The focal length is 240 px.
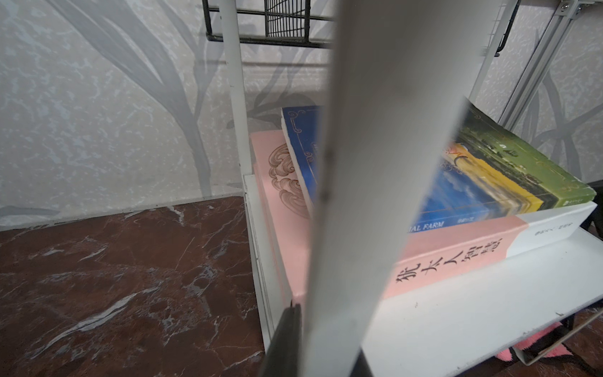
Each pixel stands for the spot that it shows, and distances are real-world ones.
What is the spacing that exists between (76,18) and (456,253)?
0.490 meters

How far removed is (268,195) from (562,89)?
30.89 inches

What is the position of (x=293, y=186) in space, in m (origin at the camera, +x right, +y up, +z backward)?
(-0.006, 0.001, -0.180)

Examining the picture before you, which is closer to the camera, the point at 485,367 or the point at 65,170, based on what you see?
the point at 485,367

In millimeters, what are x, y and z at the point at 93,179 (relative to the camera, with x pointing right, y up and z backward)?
(-360, 15, -436)

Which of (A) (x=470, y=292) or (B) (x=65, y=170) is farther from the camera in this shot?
(B) (x=65, y=170)

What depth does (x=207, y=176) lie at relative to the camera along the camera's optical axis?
49.7 cm

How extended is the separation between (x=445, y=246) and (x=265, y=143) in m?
0.165

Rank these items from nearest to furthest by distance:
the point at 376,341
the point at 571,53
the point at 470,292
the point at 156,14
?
the point at 376,341
the point at 470,292
the point at 156,14
the point at 571,53

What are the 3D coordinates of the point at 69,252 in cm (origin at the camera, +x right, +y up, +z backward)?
(-34.9, -8.9, -38.2)

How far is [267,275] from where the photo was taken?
164 mm

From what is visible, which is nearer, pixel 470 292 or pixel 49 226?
pixel 470 292

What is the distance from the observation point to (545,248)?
186mm

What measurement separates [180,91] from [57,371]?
358 mm

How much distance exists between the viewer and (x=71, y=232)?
1.346 ft

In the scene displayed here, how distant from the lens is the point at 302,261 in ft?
0.433

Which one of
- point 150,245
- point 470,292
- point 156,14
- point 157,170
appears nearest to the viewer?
point 470,292

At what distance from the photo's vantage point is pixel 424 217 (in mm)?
138

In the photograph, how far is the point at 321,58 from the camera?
0.436 meters

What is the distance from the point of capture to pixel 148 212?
17.72 inches

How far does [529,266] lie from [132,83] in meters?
0.517

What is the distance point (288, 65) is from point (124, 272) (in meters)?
0.399

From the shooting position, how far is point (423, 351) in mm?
131
